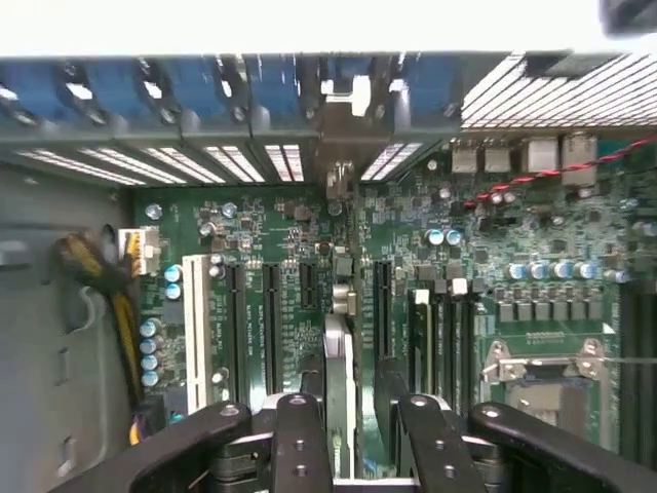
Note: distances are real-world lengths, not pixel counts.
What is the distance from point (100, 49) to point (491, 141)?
18.4 cm

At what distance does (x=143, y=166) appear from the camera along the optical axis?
16.2 cm

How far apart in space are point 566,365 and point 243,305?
0.616ft

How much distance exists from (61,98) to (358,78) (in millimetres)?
80

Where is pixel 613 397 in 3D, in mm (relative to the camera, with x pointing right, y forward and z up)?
(168, 234, -86)

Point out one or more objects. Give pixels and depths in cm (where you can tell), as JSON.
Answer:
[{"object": "gpu", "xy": [338, 359]}, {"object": "motherboard", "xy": [535, 267], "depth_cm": 22.4}]

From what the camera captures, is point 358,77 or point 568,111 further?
point 568,111

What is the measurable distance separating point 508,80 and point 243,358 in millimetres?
183

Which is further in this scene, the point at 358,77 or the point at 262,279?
the point at 262,279

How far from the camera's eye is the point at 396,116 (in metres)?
0.12

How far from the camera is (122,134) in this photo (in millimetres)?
116

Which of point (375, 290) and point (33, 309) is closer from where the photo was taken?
point (33, 309)

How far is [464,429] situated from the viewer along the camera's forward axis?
0.324 ft

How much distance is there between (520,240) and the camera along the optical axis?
0.755 ft

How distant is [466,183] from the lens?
22.5cm

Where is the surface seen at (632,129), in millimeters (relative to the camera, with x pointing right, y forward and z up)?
(152, 198, 60)

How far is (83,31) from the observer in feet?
0.24

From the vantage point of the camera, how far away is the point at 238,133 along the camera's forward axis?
11.8cm
